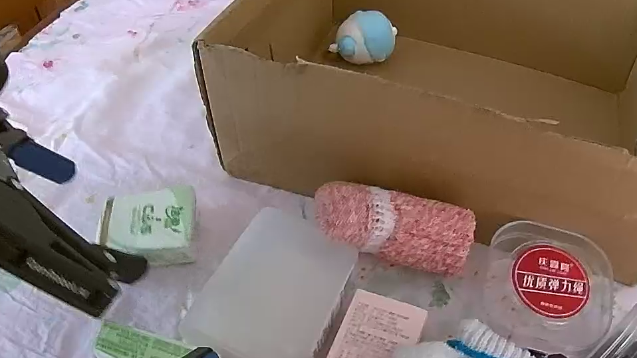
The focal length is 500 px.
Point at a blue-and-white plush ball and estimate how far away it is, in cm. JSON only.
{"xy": [367, 32], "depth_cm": 37.1}
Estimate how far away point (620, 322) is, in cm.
22.9
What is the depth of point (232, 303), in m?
0.23
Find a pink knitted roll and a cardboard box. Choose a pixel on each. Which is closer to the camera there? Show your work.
Pink knitted roll: at (400, 227), depth ~ 24.4 cm
Cardboard box: at (522, 86), depth ~ 40.4 cm
Depths: 24.4 < 40.4
Closer: pink knitted roll
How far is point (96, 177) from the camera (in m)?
0.32
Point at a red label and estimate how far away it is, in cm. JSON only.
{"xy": [552, 284], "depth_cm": 24.6}
